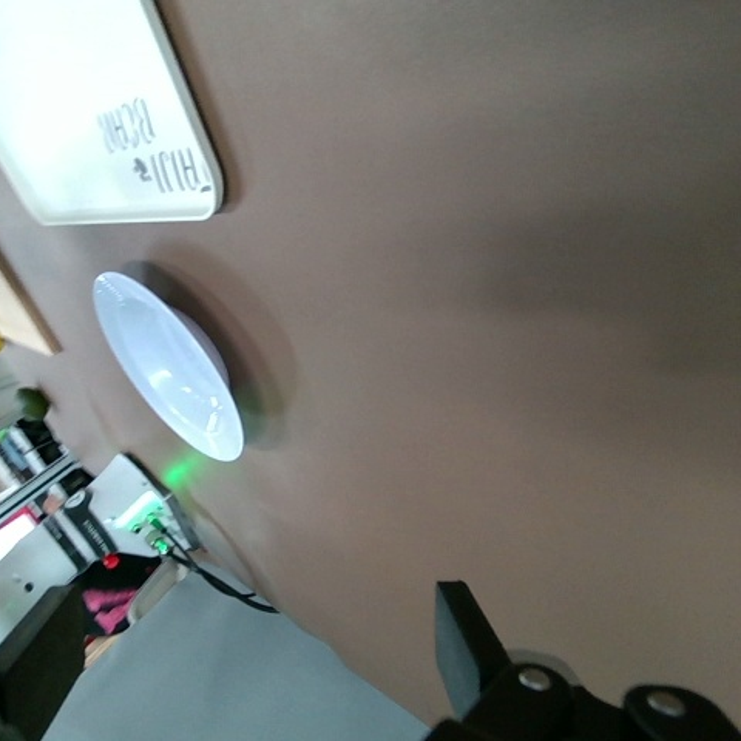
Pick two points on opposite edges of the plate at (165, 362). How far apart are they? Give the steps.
Real size: about 20.9 cm
Edge pixels: (104, 273), (240, 453)
Apparent size = sqrt((240 - 104)^2 + (453 - 273)^2) = 226 px
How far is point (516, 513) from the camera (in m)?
0.373
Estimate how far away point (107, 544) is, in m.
1.015
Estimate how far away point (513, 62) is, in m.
0.220
